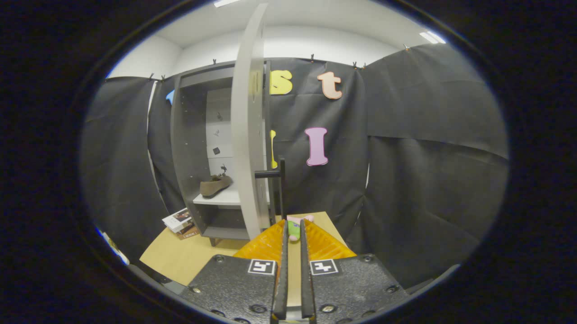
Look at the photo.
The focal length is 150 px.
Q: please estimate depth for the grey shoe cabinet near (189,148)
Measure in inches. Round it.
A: ~21 inches.
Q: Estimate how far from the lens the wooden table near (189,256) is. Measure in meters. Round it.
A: ~0.47 meters.
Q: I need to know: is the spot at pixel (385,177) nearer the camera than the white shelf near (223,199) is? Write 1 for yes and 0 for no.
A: 0
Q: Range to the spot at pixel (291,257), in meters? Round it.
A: ~0.56 meters.
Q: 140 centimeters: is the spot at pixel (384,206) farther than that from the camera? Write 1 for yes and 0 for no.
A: 0
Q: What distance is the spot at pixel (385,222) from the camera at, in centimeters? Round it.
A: ~90 centimeters.
